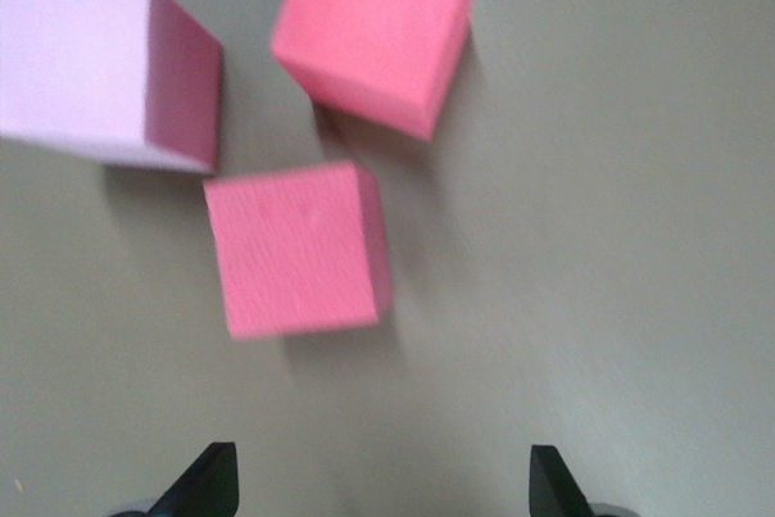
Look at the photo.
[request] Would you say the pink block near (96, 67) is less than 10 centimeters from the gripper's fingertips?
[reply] No
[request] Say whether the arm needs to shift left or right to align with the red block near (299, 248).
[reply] My answer: left.
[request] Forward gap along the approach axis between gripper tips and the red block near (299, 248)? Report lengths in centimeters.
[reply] That'd be 3.3 centimeters.
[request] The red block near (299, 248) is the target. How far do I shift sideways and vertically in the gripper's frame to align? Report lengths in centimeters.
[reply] The alignment correction needed for the red block near (299, 248) in the gripper's frame is 3.4 centimeters to the left and 7.4 centimeters up.
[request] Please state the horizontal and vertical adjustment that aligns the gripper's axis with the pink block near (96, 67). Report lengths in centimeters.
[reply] You'd move 10.9 centimeters to the left and 14.2 centimeters up.
